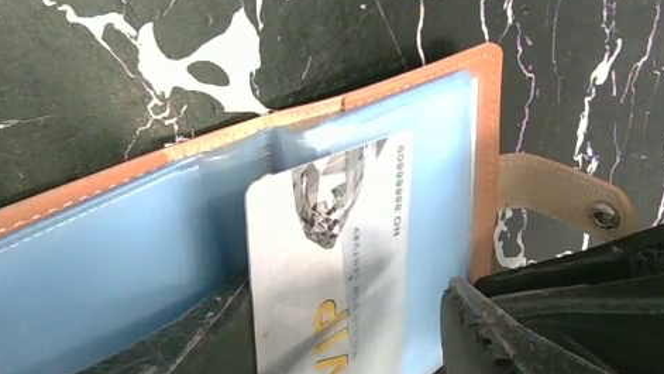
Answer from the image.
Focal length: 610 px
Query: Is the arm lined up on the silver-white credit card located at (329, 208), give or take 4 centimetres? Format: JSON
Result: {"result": true}
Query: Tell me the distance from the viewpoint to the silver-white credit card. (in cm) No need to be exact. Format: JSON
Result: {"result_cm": 14}
